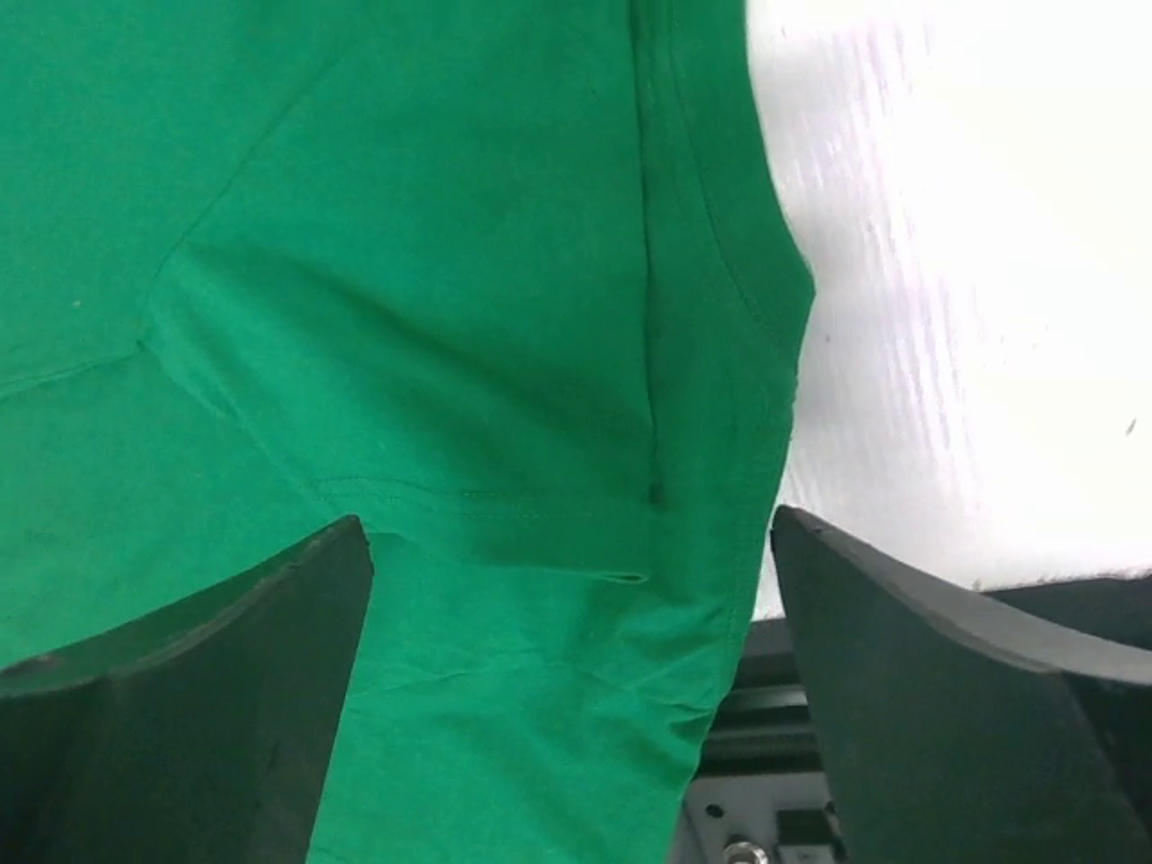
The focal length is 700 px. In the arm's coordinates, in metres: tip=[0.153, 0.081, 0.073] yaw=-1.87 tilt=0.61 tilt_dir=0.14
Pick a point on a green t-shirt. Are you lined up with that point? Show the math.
Green t-shirt: pixel (438, 270)
Spot straight below the gripper: (635, 435)
Offset right in the image ≈ -0.060 m
Offset up in the image ≈ 0.045 m
Image right, in the arm's axes = (cos(yaw), sin(yaw)) = (cos(-1.87), sin(-1.87)) = (-0.295, -0.956)
Image up, in the arm's axes = (-sin(yaw), cos(yaw)) = (0.956, -0.295)
Move = offset right * image right + offset up * image up = -0.060 * (-0.295, -0.956) + 0.045 * (0.956, -0.295) = (0.061, 0.044) m
Target = tip + move = (0.153, 0.081) + (0.061, 0.044) = (0.214, 0.125) m
Length of the move = sqrt(0.061^2 + 0.044^2) = 0.075 m
Lined up (within 0.02 m)? 0.075 >= 0.02, so no
